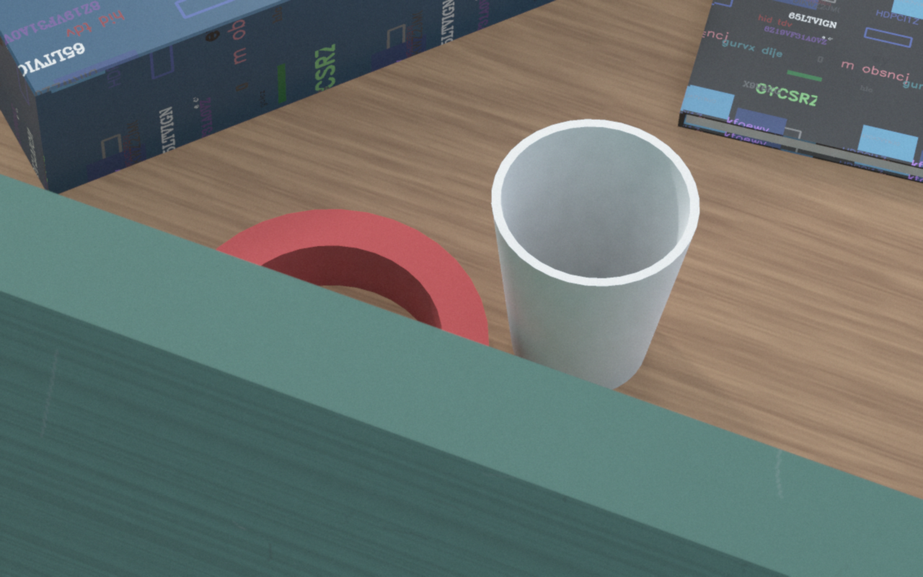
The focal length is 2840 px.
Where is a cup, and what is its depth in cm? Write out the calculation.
Position in the image: (593, 230)
Edges: (493, 212), (676, 277)
Span in the image = √((676 - 493)² + (277 - 212)²) = 194 px
True span ≈ 6.3 cm
Depth = focal length · true span / span in the image = 2840 · 6.3 / 194 = 92.2 cm
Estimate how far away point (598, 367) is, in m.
0.960
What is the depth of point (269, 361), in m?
0.427
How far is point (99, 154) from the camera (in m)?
1.014
